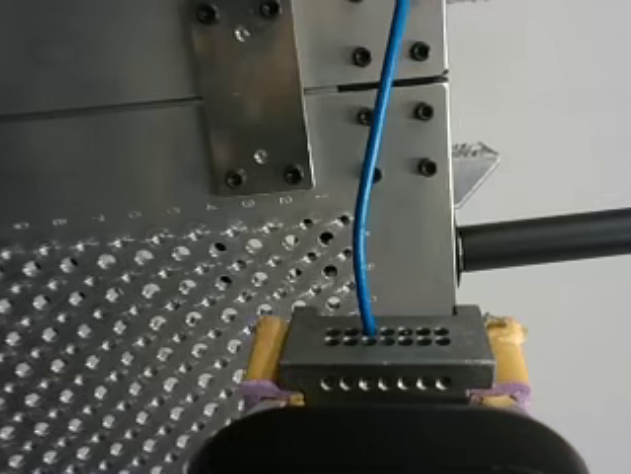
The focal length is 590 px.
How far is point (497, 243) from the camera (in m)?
0.372
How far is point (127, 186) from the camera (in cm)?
31.5
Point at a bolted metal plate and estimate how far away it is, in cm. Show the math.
Pixel: (247, 97)
Edge pixels: (201, 101), (303, 87)
Size in the image = sqrt((303 - 201)**2 + (101 - 87)**2) = 103 px
Real size ~ 5.2 cm
Distance from the camera = focal length * real size / size in the image = 590 * 5.2 / 103 = 29.8 cm
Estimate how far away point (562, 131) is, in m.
0.554
